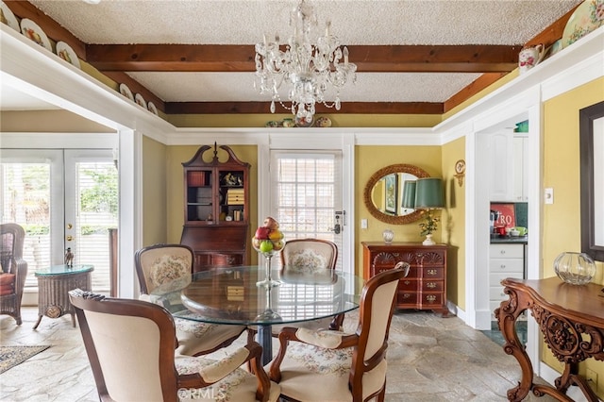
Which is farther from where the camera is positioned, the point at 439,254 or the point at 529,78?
the point at 439,254

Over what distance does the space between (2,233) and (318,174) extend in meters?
3.60

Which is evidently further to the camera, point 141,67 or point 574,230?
point 141,67

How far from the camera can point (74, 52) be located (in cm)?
238

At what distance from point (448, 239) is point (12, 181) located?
18.0 feet

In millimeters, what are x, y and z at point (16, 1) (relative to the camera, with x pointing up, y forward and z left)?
(1205, 1914, 1723)

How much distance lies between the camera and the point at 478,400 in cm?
213

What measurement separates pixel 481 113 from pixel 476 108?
14cm

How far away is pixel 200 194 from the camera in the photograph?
4.09 m

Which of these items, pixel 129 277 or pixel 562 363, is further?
pixel 129 277

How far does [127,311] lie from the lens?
3.63 ft

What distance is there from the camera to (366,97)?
3.92 meters

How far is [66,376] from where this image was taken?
2428mm

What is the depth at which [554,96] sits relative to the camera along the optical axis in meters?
2.32

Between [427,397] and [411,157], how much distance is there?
111 inches

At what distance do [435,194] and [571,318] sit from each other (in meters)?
2.36

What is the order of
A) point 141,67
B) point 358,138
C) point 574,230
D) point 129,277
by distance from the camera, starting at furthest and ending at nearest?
point 358,138
point 129,277
point 141,67
point 574,230

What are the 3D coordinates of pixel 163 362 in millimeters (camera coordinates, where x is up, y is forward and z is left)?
(-598, 1171, 510)

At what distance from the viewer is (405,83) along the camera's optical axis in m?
3.42

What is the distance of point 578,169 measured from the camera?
211cm

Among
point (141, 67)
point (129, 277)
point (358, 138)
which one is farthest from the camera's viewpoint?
point (358, 138)

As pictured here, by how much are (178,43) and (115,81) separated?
36.7 inches

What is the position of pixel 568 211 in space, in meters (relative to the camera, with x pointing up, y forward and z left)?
(-0.08, 2.21, -1.86)
